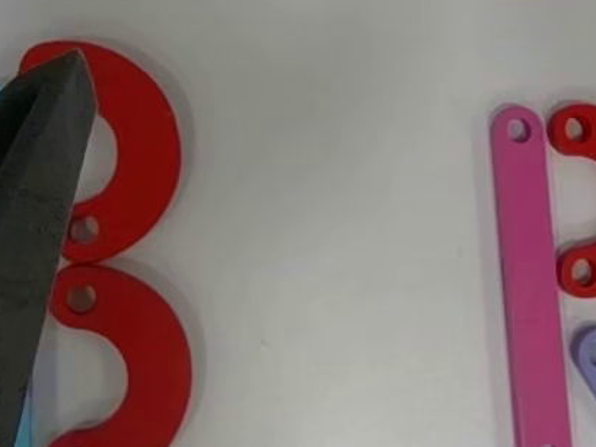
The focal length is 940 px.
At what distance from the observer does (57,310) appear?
313 mm

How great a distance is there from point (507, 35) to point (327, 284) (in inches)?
4.35

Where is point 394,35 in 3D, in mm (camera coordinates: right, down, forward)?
(35, -67, 328)

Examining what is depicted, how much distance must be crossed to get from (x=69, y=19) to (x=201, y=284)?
0.326 feet

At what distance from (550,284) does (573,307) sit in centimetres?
1.6

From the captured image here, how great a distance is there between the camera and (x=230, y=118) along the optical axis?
0.323 meters

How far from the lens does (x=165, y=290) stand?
32.1 centimetres

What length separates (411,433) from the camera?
0.328 meters

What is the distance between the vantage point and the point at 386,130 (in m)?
0.328

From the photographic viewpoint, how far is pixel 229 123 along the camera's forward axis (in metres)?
0.323

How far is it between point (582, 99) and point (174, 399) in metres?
0.176

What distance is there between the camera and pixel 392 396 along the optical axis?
32.7 cm

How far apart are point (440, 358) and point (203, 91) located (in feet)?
0.404

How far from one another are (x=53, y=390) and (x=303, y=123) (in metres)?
0.119

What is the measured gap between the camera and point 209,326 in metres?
0.322

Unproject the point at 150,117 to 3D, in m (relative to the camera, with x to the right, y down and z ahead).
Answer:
(-0.048, -0.036, 0.317)

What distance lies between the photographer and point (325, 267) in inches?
12.83

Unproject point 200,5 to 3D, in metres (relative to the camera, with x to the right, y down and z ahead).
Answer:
(-0.033, -0.075, 0.323)
